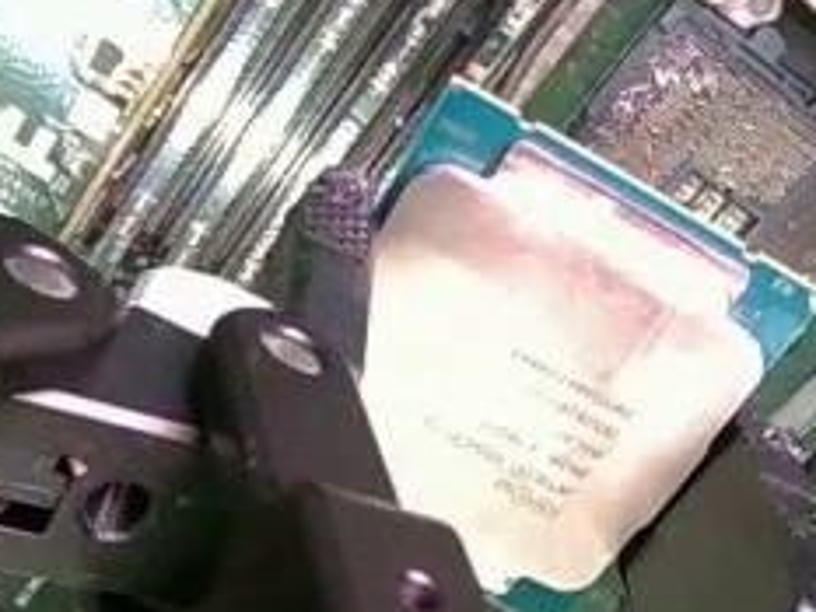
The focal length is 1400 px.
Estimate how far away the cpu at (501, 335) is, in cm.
15.1
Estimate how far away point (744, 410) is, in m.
0.152
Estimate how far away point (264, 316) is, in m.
0.114
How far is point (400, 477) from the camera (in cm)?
14.9
